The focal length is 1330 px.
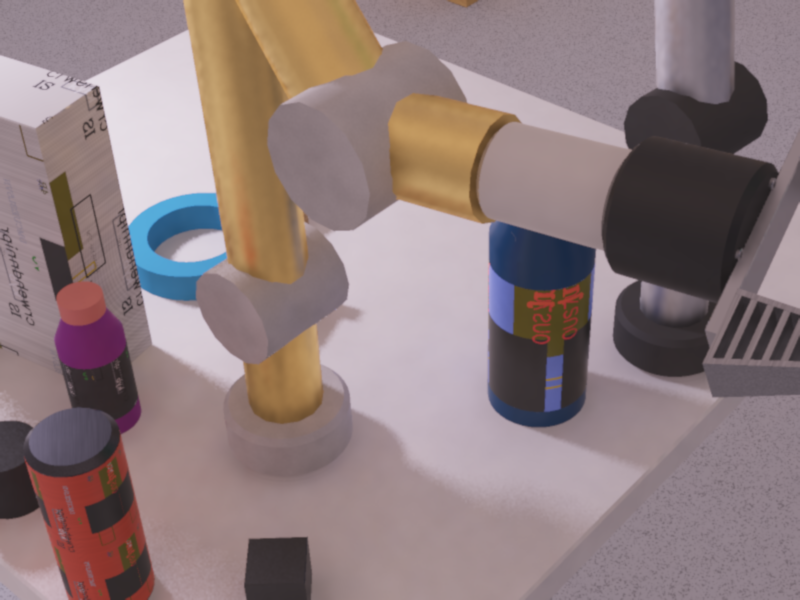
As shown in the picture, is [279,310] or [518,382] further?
[518,382]

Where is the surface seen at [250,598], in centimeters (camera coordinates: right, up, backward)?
(-8.8, -17.5, -78.0)

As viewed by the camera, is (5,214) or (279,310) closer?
(279,310)

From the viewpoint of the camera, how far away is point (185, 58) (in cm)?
133.5

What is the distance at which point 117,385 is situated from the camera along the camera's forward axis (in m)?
0.898

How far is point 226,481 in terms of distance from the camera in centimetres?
88.5

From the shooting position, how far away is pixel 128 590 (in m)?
0.786

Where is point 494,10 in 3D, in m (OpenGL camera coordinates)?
(0.194, 0.594, -2.727)

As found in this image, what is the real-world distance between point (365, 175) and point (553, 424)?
379mm

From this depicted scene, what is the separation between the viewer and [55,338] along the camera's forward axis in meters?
0.884

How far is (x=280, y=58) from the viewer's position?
24.40 inches

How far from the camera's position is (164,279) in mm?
1025

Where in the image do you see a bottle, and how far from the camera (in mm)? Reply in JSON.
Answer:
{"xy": [538, 325], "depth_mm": 855}

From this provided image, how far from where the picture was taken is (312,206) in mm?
622

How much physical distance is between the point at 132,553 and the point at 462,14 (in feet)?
6.878

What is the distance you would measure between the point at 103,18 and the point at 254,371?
2079 millimetres

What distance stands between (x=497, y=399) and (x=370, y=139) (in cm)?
37.1

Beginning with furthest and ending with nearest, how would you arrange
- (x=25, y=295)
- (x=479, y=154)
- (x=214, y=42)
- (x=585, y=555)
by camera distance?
1. (x=25, y=295)
2. (x=585, y=555)
3. (x=214, y=42)
4. (x=479, y=154)
